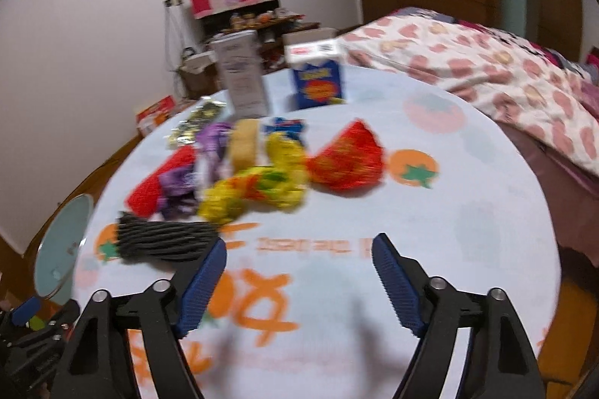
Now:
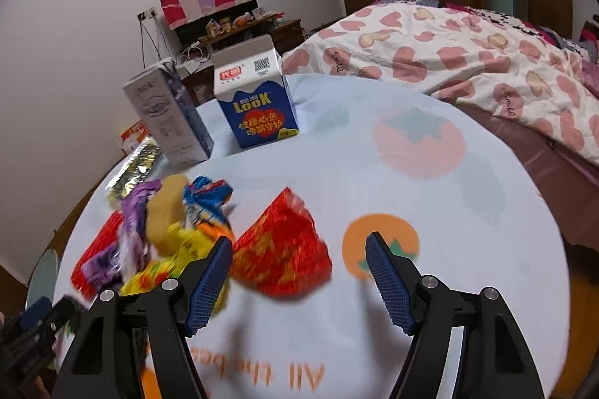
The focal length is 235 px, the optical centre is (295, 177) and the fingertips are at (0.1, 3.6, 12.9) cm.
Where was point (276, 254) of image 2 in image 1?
[354, 156]
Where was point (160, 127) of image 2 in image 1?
[235, 82]
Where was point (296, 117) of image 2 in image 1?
[343, 91]
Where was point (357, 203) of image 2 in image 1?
[395, 142]
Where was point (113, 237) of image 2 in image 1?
[185, 162]
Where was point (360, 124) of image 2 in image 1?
[392, 100]
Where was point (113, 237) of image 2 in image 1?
[186, 162]
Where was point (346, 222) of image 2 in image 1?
[390, 151]
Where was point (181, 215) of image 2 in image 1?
[258, 143]
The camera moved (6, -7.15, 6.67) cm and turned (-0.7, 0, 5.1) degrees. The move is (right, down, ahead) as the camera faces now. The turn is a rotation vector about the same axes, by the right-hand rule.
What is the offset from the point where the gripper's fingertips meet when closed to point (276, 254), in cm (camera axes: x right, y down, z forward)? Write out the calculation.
Match in image 1: (354, 156)
Lens distortion: small
Without the rotation = (354, 156) rotated by (0.7, 0, -5.1) degrees = (352, 148)
Disparity in y = 148 − 254 = -106 px
Pixels from centre = 148 − 177 = -29 px
Depth = (focal length × move down − pixels from centre × move ahead) / disparity = (235 × (-7.15) − (-29) × 6.67) / (-106) = (-1680.25 − (-193.43)) / (-106) = -1486.82 / (-106) = 14.0 cm
Right of the camera ≈ -1.2 cm
Down from the camera ≈ 4.8 cm
From the fingertips = (right, down, depth) − fingertips = (-1.2, 4.8, 14.0) − (0.1, 3.6, 12.9) = (-1.3, 1.2, 1.1) cm
Between the fingers? maybe
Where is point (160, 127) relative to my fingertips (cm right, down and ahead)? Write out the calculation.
Match in image 1: (235, 82)
Lens distortion: too large to triangulate
Estimated depth ≈ 23.4 cm
Right of the camera ≈ -15.7 cm
Down from the camera ≈ -5.9 cm
From the fingertips = (right, down, depth) − fingertips = (-15.7, -5.9, 23.4) − (0.1, 3.6, 12.9) = (-15.8, -9.5, 10.5) cm
Between the fingers? no
